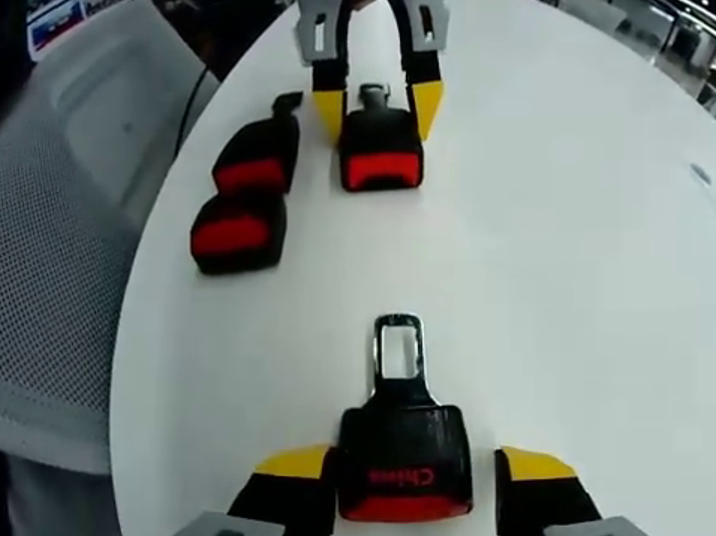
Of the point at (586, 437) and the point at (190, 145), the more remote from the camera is the point at (190, 145).
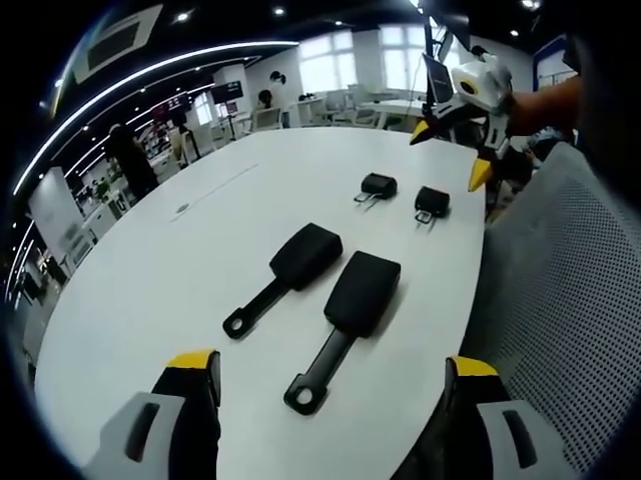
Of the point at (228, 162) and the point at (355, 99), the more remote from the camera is the point at (355, 99).
